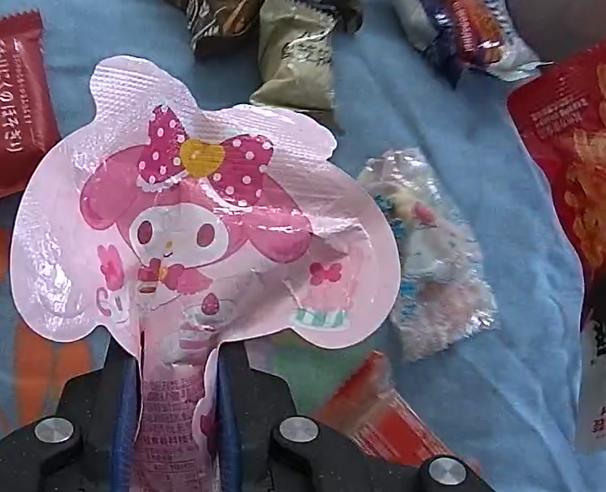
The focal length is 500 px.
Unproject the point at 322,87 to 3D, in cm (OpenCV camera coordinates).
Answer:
(0.9, -5.5, 17.0)

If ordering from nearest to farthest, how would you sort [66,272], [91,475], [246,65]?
[91,475], [66,272], [246,65]

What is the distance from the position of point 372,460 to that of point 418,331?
87 millimetres

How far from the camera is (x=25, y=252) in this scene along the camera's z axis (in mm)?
84

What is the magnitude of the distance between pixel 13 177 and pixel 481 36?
0.665 ft

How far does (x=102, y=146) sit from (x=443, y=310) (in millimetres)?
124

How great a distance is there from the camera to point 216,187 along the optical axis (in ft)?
0.373

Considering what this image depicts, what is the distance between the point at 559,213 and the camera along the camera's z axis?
177 millimetres

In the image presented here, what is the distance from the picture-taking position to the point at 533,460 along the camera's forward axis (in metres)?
0.167

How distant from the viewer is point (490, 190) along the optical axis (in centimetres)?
20.4

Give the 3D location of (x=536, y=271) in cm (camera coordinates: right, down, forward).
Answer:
(10.2, 1.2, 19.7)

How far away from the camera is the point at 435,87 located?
0.704 ft

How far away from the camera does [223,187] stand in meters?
0.114

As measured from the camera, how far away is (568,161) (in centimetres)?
16.9

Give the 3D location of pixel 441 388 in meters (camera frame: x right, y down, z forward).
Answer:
(0.051, 0.050, 0.167)

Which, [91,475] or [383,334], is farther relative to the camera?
[383,334]

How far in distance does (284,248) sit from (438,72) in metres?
0.151

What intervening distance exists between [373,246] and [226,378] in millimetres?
46

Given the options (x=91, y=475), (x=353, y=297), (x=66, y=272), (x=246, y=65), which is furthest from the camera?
(x=246, y=65)

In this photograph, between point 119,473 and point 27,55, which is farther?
point 27,55

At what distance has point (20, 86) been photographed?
0.476 ft

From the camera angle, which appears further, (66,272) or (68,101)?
(68,101)

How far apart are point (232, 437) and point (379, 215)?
0.061 m
